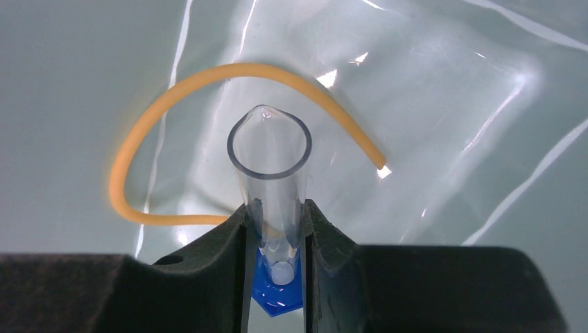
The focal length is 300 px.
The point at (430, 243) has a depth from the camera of 204 millimetres.
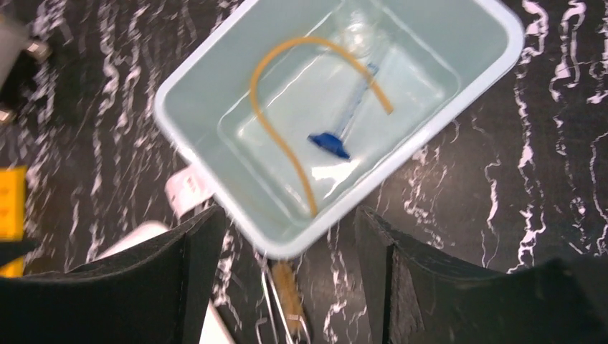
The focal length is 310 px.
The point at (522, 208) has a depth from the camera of 367 millimetres.
